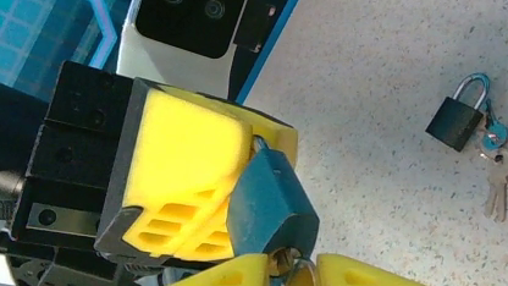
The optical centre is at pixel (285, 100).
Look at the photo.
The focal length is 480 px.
(1) Please report the offset of the small black padlock from the fingertips as a signed x, y, z triple in cm along the camera axes x forward, y right, z up.
Solution: (20.5, 10.5, 2.2)
(2) Quick one: the silver key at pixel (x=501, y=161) relative to the gripper fingertips, in cm, axes x forward, y right, z up?
Solution: (17.5, 12.0, 0.0)
